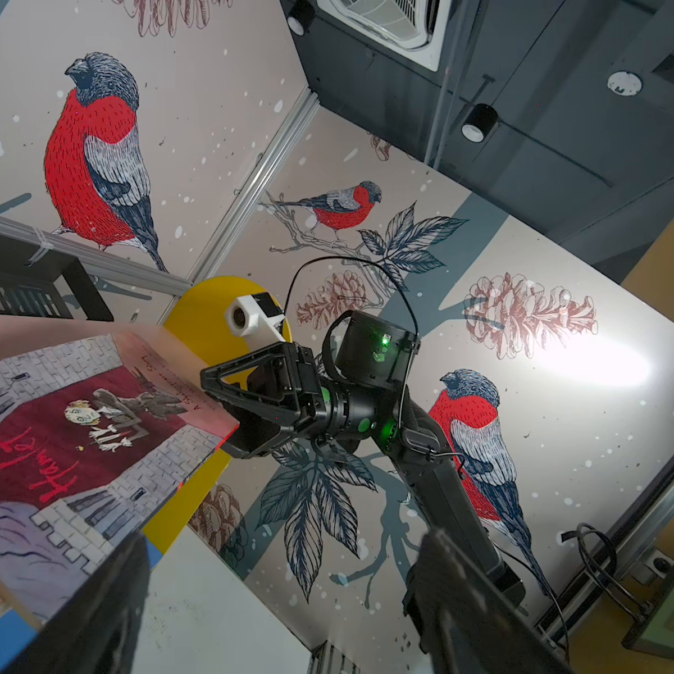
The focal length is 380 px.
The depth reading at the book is 217 millimeters.
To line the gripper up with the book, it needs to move 135 millimeters to the left.
